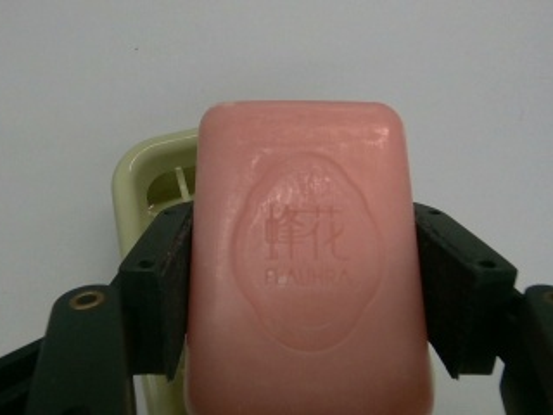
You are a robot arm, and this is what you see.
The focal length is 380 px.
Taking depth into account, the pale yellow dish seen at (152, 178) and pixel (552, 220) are 0.18 m apart.
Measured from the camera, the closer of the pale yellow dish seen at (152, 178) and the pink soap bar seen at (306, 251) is the pink soap bar.
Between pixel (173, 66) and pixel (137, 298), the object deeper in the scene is pixel (173, 66).
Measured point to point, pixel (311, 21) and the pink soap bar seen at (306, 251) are 0.19 m apart.
